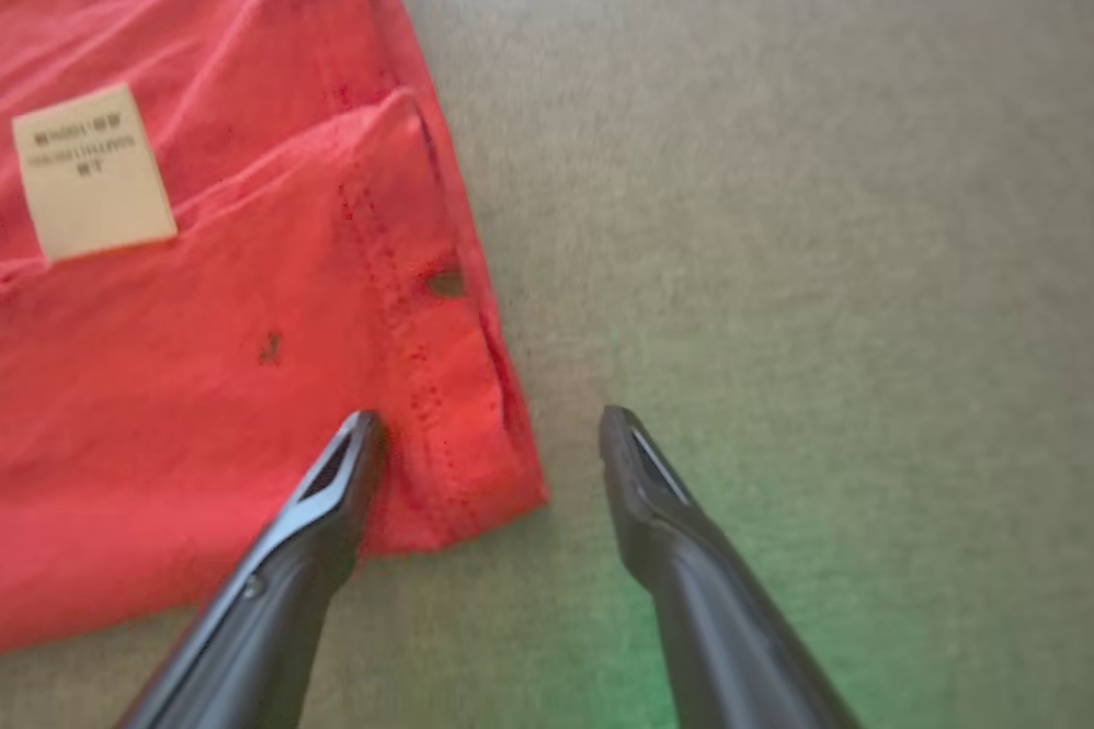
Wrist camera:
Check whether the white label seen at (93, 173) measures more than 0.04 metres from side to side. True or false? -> False
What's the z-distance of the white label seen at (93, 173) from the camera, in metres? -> 0.114 metres
